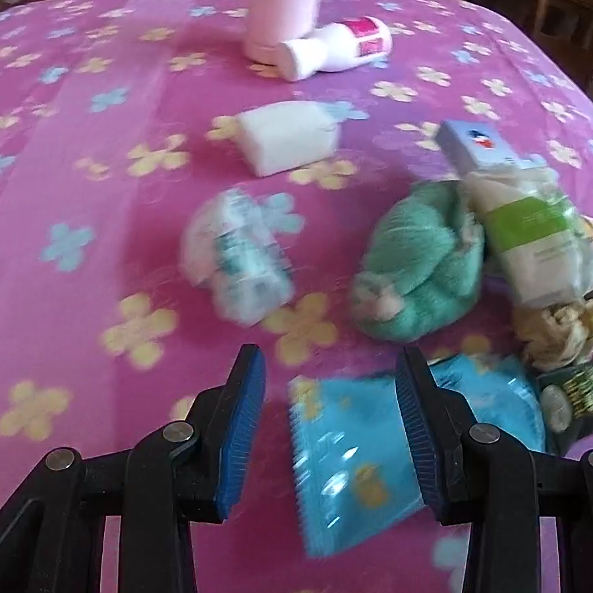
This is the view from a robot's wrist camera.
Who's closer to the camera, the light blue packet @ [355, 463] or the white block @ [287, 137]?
It's the light blue packet.
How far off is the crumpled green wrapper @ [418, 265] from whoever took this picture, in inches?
I'd say 6.9 in.
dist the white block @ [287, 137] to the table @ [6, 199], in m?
Roughly 0.209 m.
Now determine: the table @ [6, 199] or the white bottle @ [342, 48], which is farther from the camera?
It's the white bottle.
